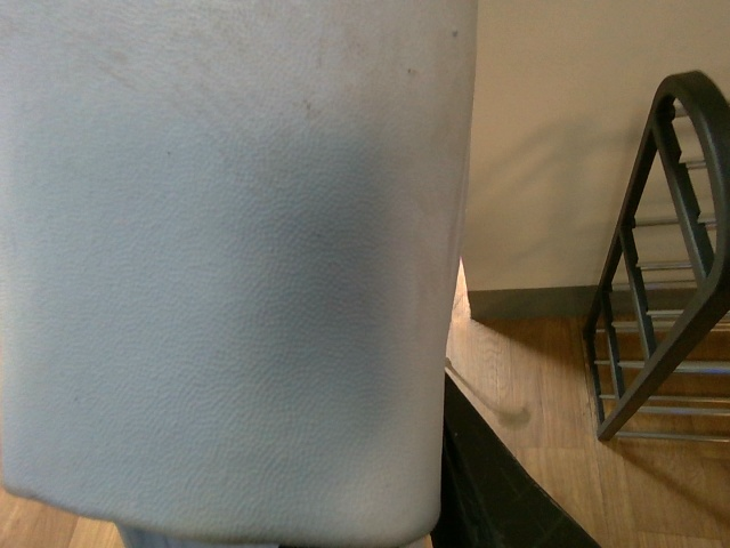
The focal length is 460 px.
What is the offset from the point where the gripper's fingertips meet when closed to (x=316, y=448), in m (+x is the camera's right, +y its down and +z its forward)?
(-0.015, 0.001, -0.041)

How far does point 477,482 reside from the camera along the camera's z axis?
0.063 metres

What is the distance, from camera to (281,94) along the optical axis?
5.8cm

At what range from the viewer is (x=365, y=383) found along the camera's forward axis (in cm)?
6.3

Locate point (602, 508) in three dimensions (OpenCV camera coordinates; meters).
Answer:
(0.327, 0.313, 0.619)

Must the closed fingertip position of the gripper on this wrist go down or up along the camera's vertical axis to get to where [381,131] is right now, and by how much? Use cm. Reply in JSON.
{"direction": "up", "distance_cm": 4.1}

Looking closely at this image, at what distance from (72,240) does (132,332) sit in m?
0.015

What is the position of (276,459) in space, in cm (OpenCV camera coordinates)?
(-1.1, 2.3, 5.9)

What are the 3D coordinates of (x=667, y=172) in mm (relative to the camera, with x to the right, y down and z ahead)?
(224, -79, 333)

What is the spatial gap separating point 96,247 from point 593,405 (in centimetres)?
75.4

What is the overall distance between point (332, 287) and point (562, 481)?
2.337 ft

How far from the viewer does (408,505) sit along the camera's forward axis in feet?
0.205

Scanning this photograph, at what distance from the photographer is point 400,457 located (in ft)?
0.215

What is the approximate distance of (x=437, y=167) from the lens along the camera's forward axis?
6.7 centimetres

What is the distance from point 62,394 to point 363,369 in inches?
1.62

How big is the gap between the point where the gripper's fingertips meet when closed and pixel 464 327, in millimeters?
723

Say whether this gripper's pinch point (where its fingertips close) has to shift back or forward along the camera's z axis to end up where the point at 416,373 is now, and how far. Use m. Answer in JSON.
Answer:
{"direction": "back", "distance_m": 0.033}

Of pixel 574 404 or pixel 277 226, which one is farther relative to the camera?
pixel 574 404

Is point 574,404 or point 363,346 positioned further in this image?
point 574,404

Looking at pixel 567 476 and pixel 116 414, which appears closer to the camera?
pixel 116 414

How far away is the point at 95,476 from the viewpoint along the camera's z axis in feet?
0.199

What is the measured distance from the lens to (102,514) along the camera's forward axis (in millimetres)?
61

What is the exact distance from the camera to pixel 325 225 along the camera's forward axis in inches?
2.37

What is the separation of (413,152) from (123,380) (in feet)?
0.165

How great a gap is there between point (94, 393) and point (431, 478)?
48mm
